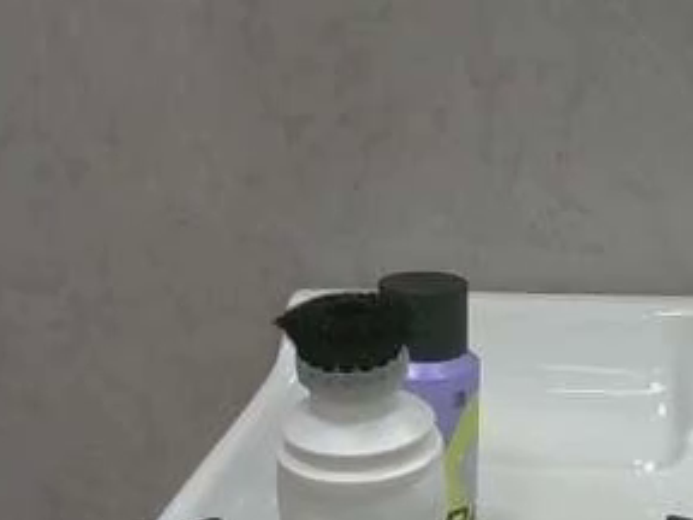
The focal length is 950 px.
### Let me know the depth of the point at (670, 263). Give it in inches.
19.8

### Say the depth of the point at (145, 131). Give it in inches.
21.3

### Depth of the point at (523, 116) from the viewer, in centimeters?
50.1

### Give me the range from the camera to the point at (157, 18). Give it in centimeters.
52.5

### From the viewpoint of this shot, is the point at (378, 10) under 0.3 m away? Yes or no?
No

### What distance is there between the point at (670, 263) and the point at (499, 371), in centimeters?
11.2

